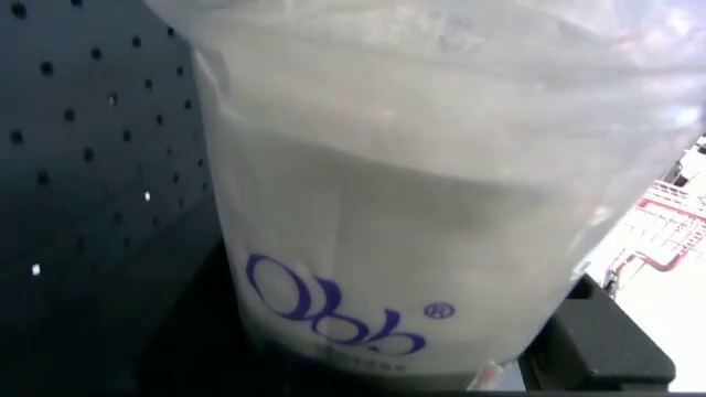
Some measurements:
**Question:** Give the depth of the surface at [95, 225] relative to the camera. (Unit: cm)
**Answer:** Maybe 23.1 centimetres.

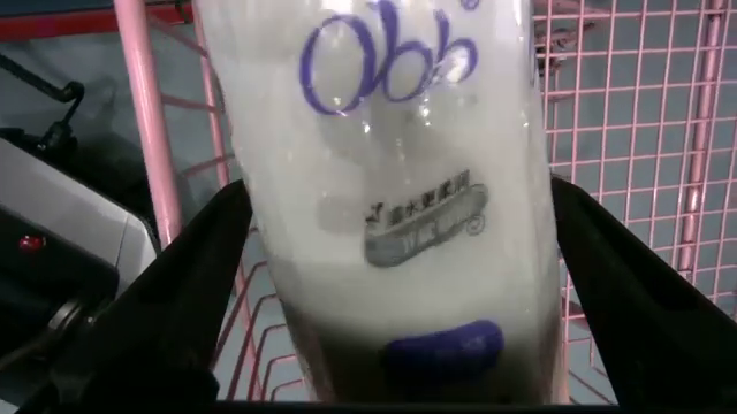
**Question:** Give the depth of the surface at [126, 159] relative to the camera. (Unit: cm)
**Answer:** Maybe 84.2 centimetres.

